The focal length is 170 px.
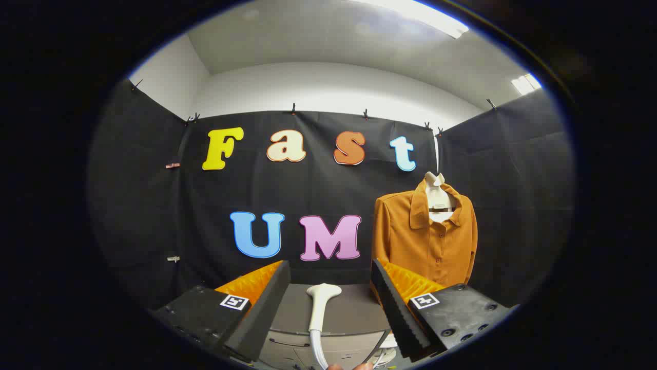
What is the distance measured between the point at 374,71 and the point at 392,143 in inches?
42.82

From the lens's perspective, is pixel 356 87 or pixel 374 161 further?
pixel 356 87

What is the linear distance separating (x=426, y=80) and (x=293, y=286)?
105.51 inches

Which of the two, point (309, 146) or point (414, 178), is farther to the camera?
point (414, 178)

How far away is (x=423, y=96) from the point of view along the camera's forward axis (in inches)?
53.16

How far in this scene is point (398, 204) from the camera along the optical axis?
458 millimetres

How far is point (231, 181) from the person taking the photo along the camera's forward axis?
835 millimetres

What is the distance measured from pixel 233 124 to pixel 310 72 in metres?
0.897

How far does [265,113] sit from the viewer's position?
929 mm

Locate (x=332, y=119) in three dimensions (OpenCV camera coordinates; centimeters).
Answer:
(0.2, -55.3, 103.5)

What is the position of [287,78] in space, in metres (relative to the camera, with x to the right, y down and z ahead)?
(-0.379, -1.098, 1.069)

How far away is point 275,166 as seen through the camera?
2.997ft

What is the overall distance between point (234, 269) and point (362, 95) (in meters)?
1.715

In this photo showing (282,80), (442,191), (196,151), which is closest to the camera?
(442,191)

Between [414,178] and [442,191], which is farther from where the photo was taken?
[414,178]

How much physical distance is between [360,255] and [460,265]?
0.635m

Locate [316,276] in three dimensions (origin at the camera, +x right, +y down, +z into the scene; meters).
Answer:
(-0.091, 0.586, 0.892)

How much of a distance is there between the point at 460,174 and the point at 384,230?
0.997 m

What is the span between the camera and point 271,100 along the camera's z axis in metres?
1.003

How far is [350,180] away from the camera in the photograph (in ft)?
3.305

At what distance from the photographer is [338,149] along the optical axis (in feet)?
3.334

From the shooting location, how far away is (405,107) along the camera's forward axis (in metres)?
1.232

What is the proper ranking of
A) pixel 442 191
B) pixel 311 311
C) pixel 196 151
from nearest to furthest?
1. pixel 311 311
2. pixel 442 191
3. pixel 196 151
